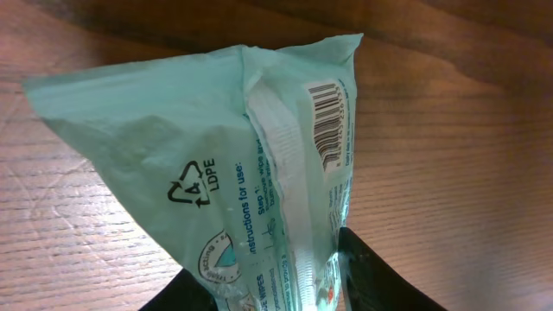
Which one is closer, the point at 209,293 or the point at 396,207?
the point at 209,293

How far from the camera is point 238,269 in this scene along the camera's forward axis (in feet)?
0.23

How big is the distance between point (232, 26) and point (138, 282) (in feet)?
0.33

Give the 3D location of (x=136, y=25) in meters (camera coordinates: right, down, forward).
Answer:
(-0.037, -0.035, 0.076)

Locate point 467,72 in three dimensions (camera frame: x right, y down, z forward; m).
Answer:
(0.080, -0.034, 0.115)

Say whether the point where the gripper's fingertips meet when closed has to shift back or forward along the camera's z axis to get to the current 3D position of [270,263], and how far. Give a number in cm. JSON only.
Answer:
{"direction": "back", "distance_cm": 2.0}

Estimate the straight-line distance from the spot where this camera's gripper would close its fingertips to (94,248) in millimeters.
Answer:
63

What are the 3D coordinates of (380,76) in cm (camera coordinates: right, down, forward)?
(4.0, -2.9, 10.4)

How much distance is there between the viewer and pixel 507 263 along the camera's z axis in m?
0.19

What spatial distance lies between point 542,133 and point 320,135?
0.15 metres

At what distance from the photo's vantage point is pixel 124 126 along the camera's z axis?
63mm

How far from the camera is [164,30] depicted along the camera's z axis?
7.8cm

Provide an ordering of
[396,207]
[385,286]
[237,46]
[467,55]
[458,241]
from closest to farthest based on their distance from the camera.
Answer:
[385,286]
[237,46]
[467,55]
[396,207]
[458,241]

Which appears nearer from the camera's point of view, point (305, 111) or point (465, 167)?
point (305, 111)

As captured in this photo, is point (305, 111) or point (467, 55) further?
point (467, 55)

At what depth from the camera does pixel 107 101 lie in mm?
66

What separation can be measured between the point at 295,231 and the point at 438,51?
3.51 inches

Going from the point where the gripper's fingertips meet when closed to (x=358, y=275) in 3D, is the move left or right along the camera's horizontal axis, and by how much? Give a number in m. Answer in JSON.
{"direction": "right", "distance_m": 0.023}

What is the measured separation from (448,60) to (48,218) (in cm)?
15.4

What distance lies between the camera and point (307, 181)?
0.07 m

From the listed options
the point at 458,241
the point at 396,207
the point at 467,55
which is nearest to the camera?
the point at 467,55

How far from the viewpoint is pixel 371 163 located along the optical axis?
4.71 inches

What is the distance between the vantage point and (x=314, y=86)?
7.3 cm

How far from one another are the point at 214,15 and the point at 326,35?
36mm

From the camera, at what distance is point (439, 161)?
5.17 inches

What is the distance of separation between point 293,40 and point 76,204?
8.8 cm

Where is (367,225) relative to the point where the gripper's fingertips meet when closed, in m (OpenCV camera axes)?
(0.045, -0.001, 0.040)
